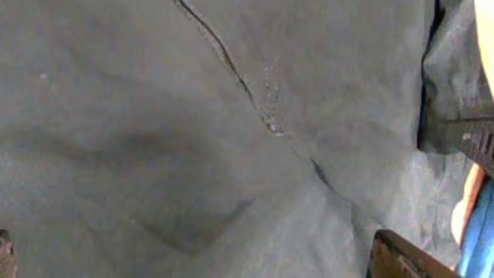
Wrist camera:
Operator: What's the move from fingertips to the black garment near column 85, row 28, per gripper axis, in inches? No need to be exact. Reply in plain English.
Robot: To land the fingertips on the black garment near column 85, row 28, translate the gripper 2 in left, 0 in up and 5 in forward.
